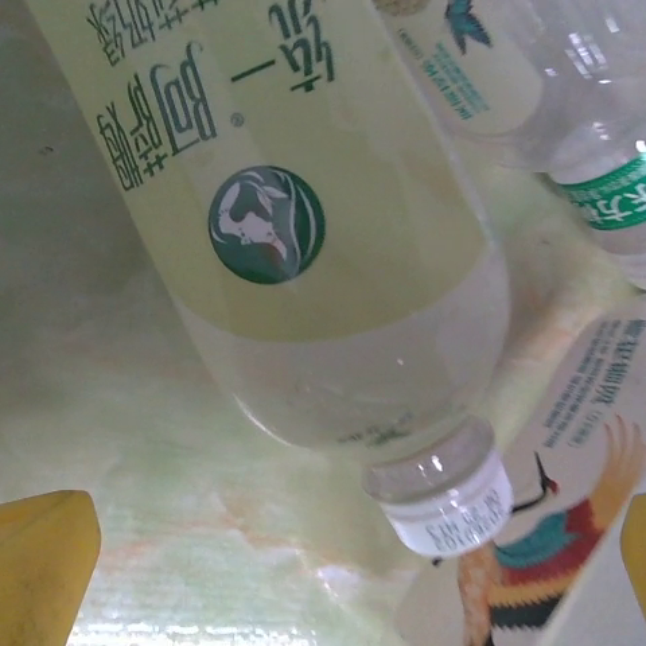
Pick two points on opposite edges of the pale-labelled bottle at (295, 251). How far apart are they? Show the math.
Real size ~ 5.1 cm
Edges: (179, 310), (456, 171)
Apparent size = sqrt((456 - 179)**2 + (310 - 171)**2) = 310 px
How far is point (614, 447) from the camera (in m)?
0.131
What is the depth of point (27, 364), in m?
0.114
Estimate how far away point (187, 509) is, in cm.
13.0
